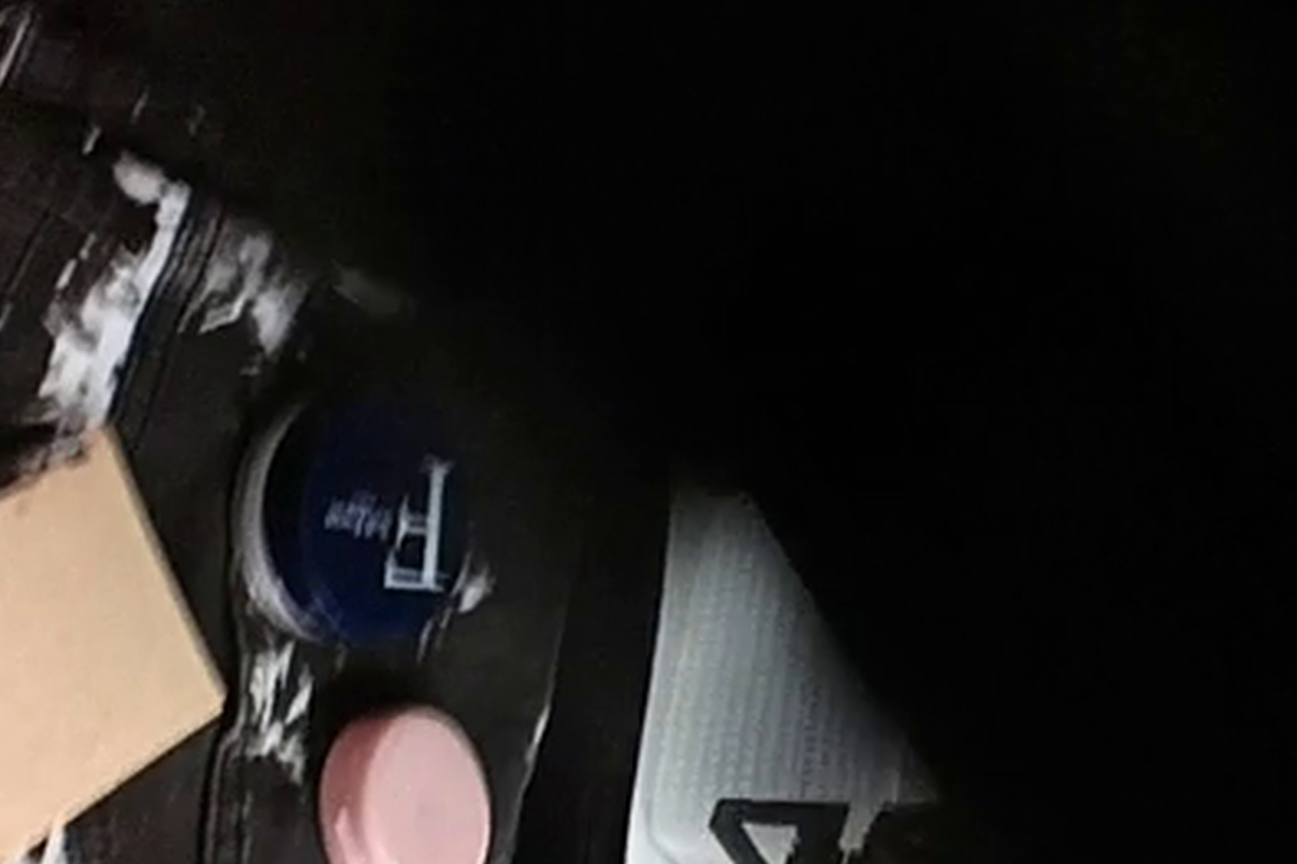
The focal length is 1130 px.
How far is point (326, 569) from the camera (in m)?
0.246
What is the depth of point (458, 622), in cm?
30.3
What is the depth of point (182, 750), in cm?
21.4
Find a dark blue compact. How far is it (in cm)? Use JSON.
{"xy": [356, 520], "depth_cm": 25.5}
